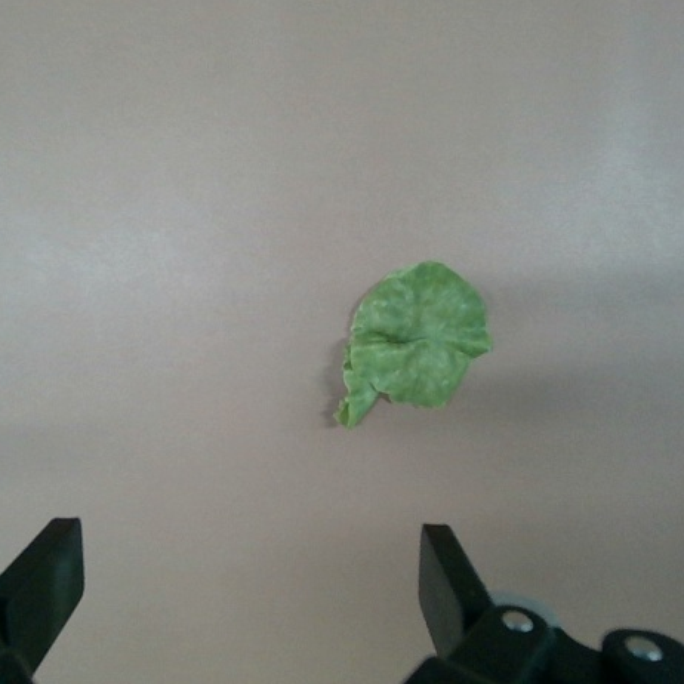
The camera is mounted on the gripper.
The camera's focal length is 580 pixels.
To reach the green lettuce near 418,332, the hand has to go right.
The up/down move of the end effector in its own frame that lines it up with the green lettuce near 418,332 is 4cm up.
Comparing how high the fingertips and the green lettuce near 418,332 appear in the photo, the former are lower.
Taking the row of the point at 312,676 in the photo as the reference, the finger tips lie above it.
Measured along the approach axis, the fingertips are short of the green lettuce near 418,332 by 27cm.
